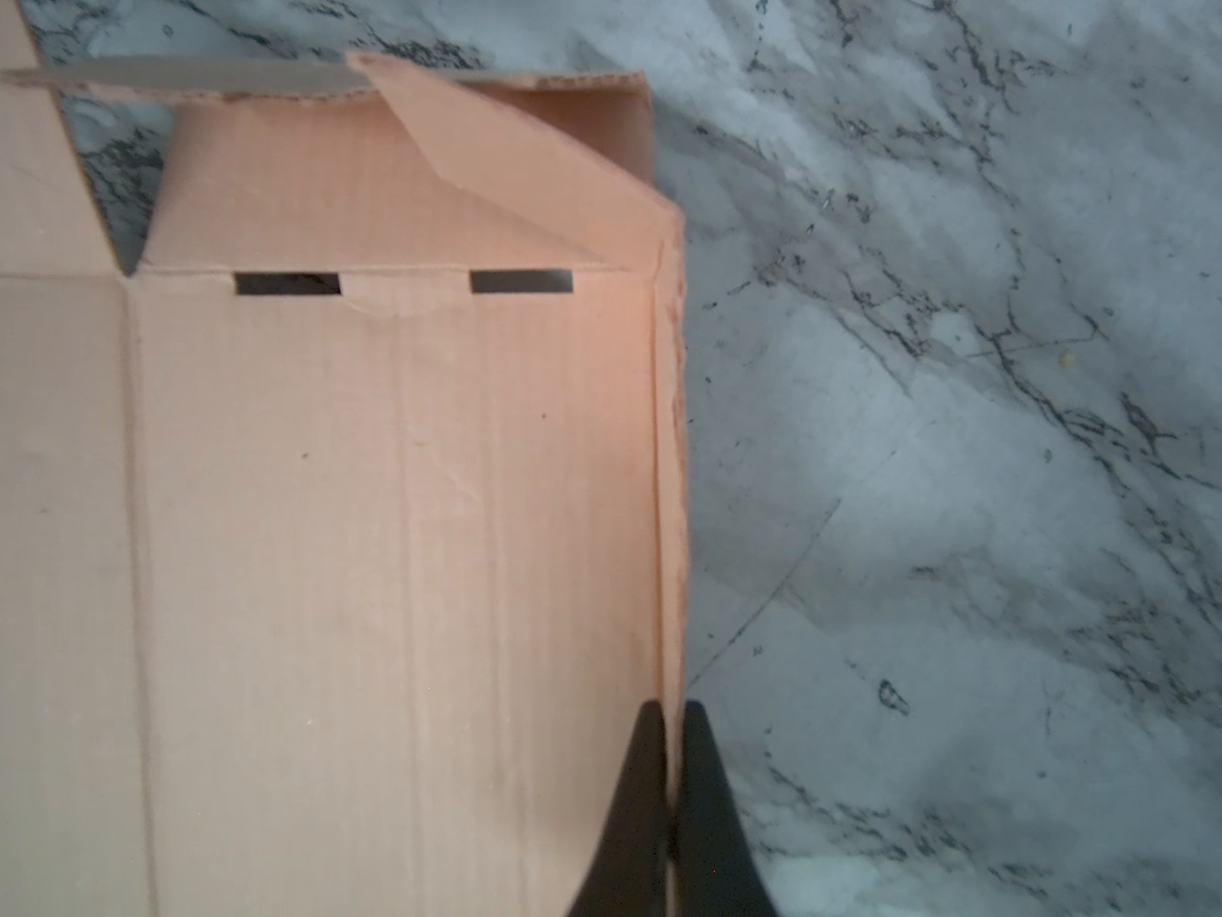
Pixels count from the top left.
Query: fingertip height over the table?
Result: 0.023m
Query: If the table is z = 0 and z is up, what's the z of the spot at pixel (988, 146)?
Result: 0.000m
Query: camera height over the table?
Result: 0.122m
